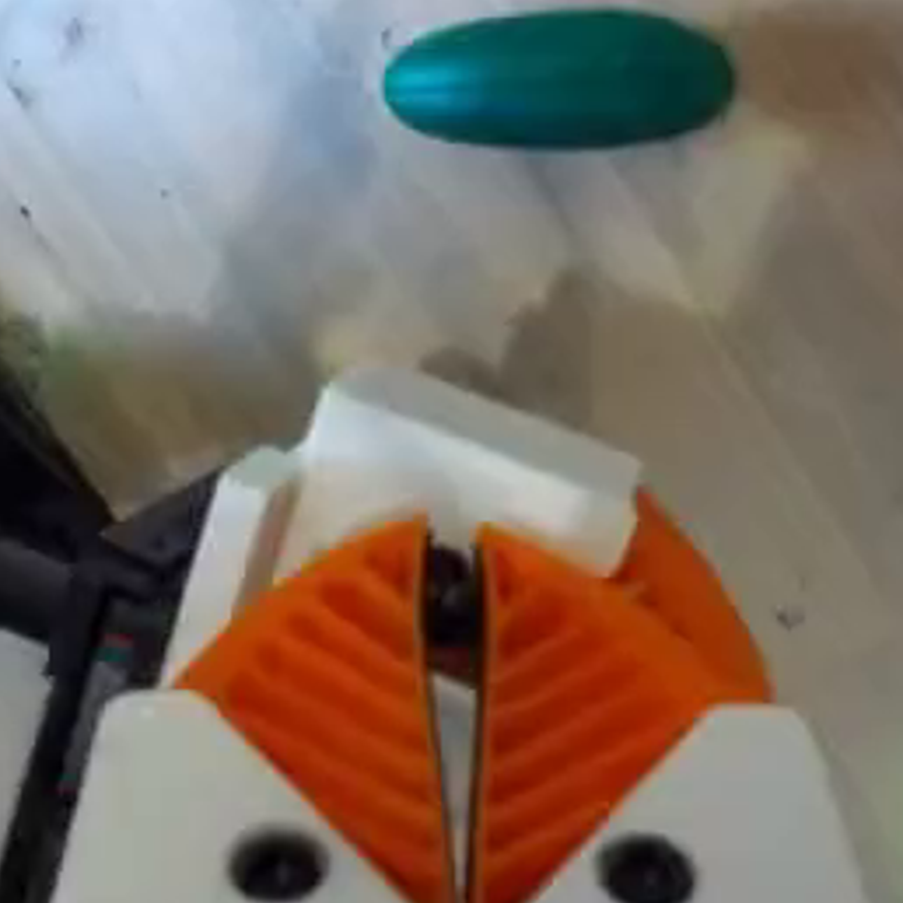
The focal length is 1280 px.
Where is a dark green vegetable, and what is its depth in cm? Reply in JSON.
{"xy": [558, 82], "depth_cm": 31.8}
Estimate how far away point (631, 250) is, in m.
0.355
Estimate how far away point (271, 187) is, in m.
0.377
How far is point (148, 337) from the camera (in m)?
0.403
